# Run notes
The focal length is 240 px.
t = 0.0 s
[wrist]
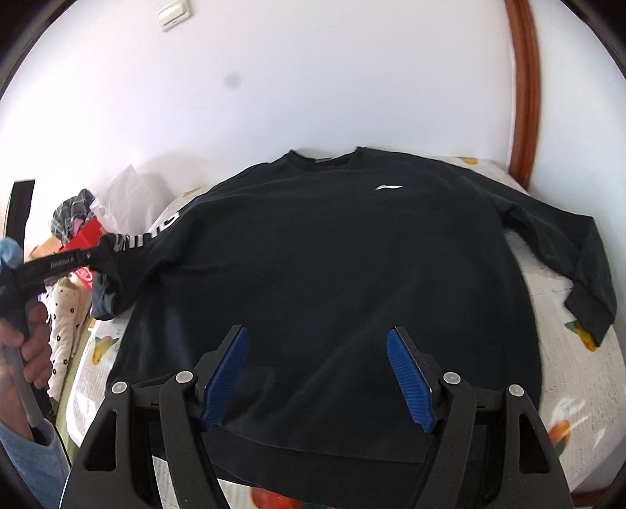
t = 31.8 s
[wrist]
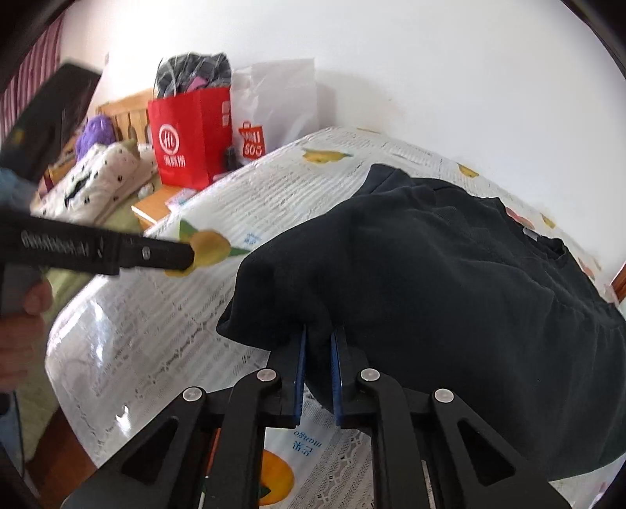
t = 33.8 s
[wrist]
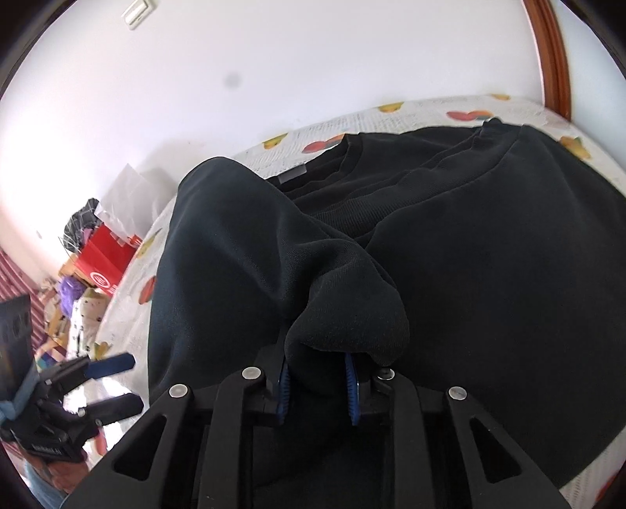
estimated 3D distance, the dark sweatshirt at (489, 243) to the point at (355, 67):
42.9 cm
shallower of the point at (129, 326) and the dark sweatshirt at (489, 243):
the dark sweatshirt at (489, 243)
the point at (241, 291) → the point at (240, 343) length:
2.9 cm
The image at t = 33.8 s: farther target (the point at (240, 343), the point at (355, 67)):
the point at (355, 67)
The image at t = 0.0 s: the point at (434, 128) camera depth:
44.6 cm
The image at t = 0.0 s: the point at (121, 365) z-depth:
23.2 cm
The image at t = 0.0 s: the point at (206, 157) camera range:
54.0 cm
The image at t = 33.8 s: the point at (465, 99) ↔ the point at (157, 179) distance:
80.4 cm
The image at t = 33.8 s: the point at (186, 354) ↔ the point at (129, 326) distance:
25.1 cm
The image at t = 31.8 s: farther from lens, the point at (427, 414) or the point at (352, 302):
the point at (352, 302)
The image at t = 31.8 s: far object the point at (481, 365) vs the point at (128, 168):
the point at (128, 168)
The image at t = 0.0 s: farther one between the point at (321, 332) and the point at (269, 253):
the point at (269, 253)
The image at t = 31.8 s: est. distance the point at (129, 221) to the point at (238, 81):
49.9 cm
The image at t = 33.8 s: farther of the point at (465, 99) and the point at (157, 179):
the point at (157, 179)
